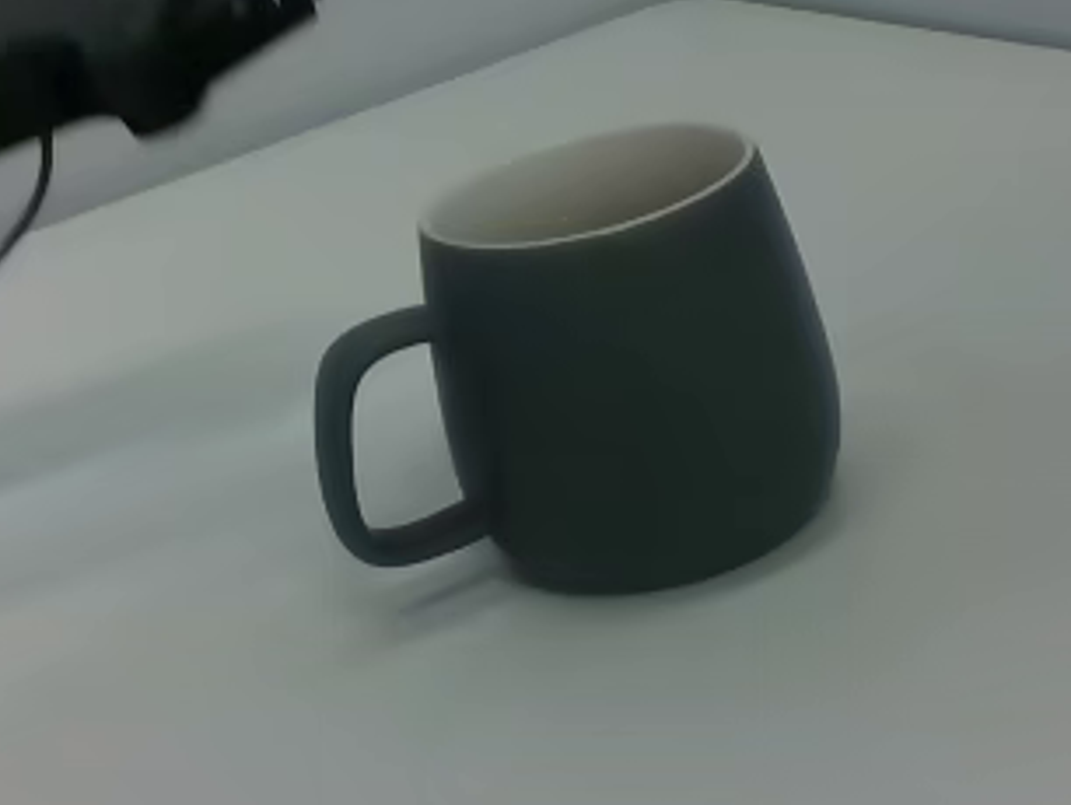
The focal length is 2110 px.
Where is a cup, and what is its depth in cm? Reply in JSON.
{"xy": [617, 316], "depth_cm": 45.6}
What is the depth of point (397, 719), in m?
0.457
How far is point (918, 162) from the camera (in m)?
0.716
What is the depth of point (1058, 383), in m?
0.533
